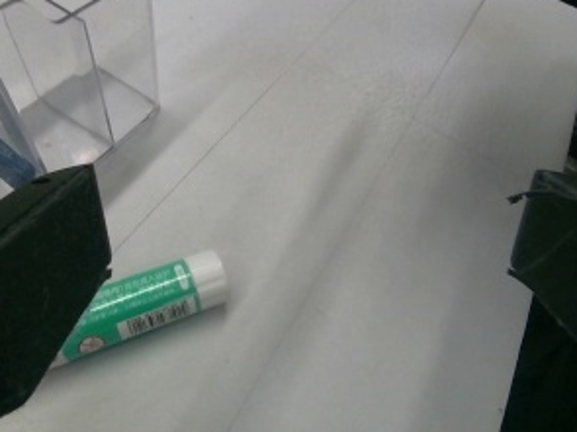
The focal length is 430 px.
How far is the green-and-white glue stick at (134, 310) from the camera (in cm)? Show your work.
Real size: about 2.4 cm
Endpoints: (123, 280), (143, 333)
Size in pixels = sqrt((143 - 123)^2 + (333 - 280)^2) = 57 px
Distance = focal length * real size / size in pixels = 430 * 2.4 / 57 = 18.1 cm
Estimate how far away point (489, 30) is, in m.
0.36
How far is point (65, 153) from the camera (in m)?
0.20
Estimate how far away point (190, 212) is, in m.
0.23
